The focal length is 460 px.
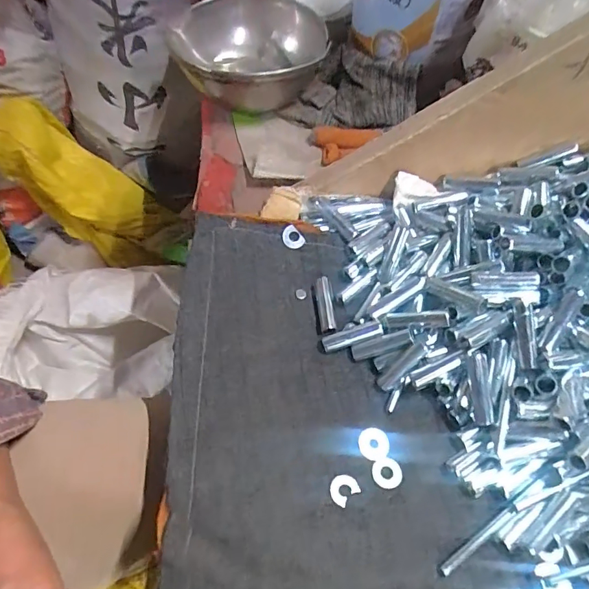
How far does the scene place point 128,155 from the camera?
905 millimetres

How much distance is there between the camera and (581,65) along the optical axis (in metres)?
0.311

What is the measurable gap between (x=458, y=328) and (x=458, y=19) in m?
0.318

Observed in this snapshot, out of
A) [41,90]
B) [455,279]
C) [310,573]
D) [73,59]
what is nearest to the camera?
[310,573]

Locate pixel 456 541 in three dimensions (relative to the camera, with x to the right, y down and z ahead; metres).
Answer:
(0.096, 0.147, 0.275)

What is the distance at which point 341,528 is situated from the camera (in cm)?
27.5

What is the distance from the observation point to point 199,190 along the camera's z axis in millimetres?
424

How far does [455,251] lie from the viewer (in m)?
0.349

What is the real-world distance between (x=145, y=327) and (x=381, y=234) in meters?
0.506

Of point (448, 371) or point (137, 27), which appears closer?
point (448, 371)

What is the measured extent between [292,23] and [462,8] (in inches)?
7.22

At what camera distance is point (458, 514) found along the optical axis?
0.282 metres

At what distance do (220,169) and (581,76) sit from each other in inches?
11.30

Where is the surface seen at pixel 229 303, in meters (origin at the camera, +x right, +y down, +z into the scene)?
(-0.048, 0.007, 0.342)

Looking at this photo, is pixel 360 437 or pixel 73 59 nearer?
pixel 360 437

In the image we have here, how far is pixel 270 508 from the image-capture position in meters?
0.276

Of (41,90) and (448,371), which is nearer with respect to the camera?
(448,371)

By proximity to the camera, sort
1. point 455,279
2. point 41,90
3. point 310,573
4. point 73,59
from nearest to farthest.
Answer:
1. point 310,573
2. point 455,279
3. point 73,59
4. point 41,90

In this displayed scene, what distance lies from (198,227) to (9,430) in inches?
7.25

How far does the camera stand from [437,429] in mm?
307

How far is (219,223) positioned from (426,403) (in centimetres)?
20.0

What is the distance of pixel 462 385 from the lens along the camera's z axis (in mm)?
306

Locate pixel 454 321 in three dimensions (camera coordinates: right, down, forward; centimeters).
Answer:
(10.9, 1.8, 31.4)
